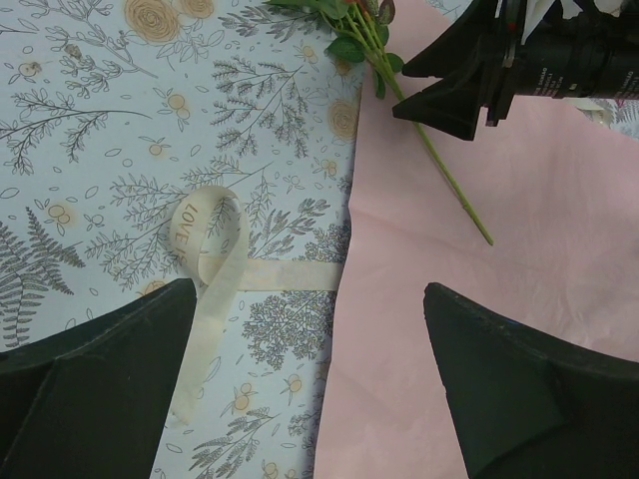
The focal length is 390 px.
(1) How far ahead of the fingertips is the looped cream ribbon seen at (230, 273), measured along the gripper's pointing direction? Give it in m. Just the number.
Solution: 0.087
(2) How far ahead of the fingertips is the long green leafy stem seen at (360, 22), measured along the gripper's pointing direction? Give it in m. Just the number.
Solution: 0.319
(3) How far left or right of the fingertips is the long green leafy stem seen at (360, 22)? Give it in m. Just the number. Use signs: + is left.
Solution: -0.047
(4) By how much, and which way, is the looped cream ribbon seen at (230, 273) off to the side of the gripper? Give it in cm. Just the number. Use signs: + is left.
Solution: 6.0
